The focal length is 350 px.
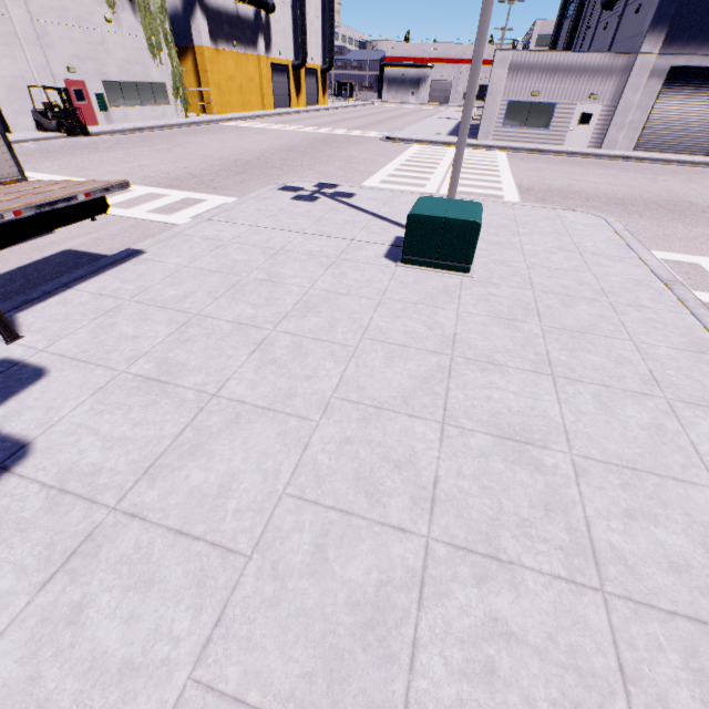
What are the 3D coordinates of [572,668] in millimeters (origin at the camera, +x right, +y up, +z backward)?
(1344, -1940, -2189)

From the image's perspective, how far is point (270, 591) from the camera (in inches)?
96.8

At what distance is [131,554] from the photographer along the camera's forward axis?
263 cm

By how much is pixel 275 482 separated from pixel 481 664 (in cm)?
193

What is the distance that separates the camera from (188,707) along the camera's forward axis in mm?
1990

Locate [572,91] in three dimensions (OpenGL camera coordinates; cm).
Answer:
(1387, 1677, -2259)

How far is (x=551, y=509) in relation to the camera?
3.03m

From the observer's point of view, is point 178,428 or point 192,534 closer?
point 192,534

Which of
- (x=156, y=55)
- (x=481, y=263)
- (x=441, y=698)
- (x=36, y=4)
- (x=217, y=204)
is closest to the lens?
(x=441, y=698)

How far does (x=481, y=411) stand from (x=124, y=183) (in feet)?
20.9

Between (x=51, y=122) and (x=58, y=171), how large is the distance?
31.7 feet

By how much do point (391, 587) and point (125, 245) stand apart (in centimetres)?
879

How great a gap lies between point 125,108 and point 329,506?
33.0m

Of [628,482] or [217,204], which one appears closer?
[628,482]

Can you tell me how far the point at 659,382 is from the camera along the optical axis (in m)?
4.43

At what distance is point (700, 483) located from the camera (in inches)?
129

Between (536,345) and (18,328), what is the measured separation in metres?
7.17

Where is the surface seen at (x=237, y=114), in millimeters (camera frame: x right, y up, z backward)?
(-11621, 23849, -35250)

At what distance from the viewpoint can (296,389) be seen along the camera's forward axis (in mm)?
4105

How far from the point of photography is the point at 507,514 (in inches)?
117

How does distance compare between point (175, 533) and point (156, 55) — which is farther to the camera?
point (156, 55)

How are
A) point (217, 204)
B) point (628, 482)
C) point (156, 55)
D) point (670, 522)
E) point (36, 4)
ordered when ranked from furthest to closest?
point (156, 55)
point (36, 4)
point (217, 204)
point (628, 482)
point (670, 522)

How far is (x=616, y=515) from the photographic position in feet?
9.84
